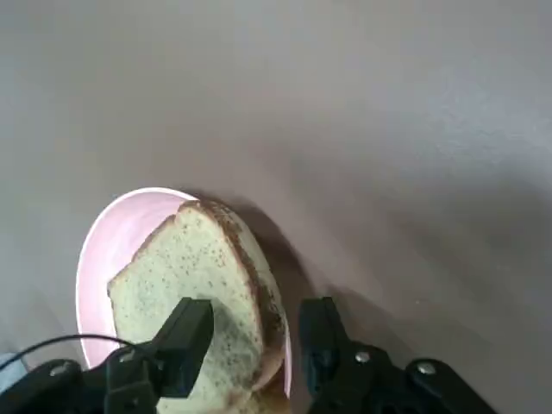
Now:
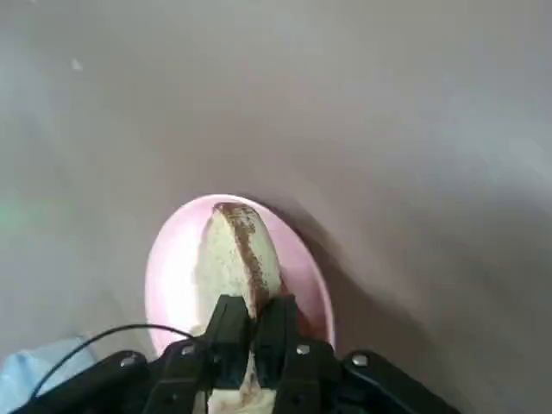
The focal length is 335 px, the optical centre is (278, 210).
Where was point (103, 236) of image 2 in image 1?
[32, 237]
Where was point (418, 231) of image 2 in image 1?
[395, 230]
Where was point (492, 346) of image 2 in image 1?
[486, 371]
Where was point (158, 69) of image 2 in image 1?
[83, 33]
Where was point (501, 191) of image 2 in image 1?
[499, 179]
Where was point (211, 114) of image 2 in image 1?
[147, 88]
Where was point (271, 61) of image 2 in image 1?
[214, 20]
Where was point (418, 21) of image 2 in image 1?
out of view
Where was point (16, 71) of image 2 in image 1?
out of view
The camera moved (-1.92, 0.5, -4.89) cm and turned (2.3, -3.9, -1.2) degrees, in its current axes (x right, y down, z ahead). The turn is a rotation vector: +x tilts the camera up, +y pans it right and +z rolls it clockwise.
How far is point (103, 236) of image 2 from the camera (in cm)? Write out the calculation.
In image 1: (32, 237)
Lens distortion: small
Corrected for the turn = (32, 237) rotated by (-2.3, 3.9, 1.2) degrees = (64, 244)
Parallax in x = 64 - 103 = -39 px
Pixels from centre = 64 - 278 = -214 px
Depth = (focal length * move right - pixels from centre * move ahead) / parallax = (335 * (-1.92) - (-214) * (-4.89)) / (-39) = (-643.2 - 1046.46) / (-39) = -1689.66 / (-39) = 43.3 cm
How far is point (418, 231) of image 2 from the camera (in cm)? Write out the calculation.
In image 1: (395, 230)
Lens distortion: small
Corrected for the turn = (395, 230) rotated by (-2.3, 3.9, 1.2) degrees = (421, 247)
Parallax in y = 247 - 231 = 16 px
Pixels from centre = 247 - 210 = 37 px
Depth = (focal length * move down - pixels from centre * move ahead) / parallax = (335 * 0.5 - 37 * (-4.89)) / 16 = (167.5 - (-180.93)) / 16 = 348.43 / 16 = 21.8 cm
